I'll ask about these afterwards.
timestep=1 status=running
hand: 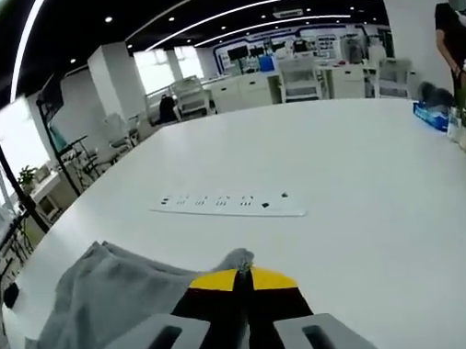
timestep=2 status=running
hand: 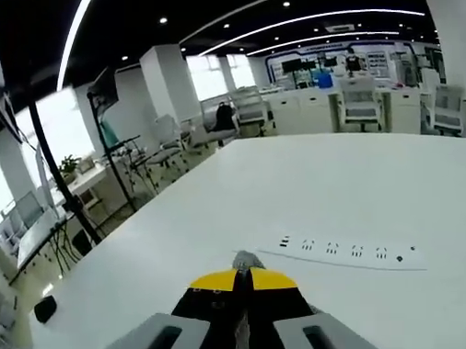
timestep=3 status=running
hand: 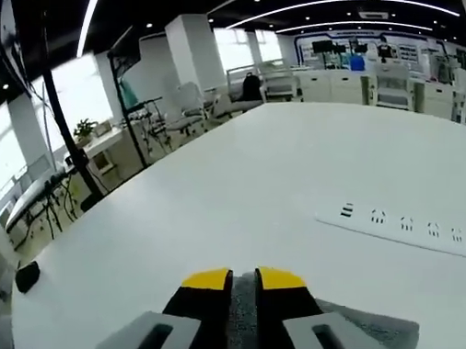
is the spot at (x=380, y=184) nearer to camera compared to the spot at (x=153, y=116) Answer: Yep
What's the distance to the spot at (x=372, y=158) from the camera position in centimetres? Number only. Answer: 28.7
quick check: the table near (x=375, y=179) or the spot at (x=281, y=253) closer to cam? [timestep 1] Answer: spot at (x=281, y=253)
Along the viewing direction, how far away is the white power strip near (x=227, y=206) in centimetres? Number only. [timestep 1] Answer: 30.5
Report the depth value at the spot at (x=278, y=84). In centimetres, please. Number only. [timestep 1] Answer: 240.1
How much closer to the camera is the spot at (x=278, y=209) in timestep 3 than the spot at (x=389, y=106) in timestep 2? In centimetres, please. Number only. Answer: 138.8
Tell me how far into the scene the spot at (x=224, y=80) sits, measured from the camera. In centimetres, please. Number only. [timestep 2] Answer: 576.2
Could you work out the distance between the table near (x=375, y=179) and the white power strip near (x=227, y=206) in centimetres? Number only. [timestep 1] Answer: 24.5
